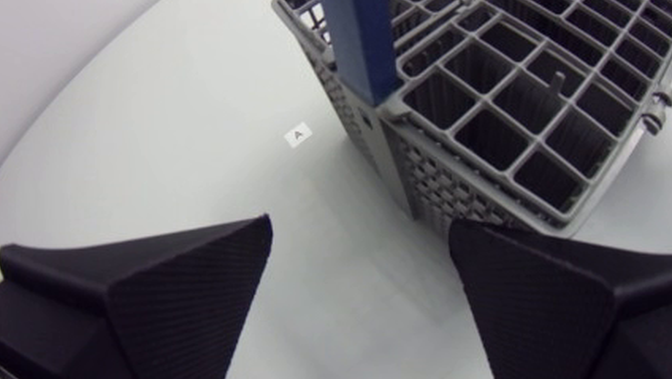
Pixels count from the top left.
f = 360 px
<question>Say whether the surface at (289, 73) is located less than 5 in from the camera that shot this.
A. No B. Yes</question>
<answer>A.</answer>
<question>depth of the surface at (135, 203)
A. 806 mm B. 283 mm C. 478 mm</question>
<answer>B.</answer>
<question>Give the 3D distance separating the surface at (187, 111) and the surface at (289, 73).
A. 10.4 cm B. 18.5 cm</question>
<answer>A.</answer>
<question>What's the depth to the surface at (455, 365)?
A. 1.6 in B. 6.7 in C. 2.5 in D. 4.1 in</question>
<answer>B.</answer>
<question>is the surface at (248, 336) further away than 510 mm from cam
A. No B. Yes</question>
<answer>A.</answer>
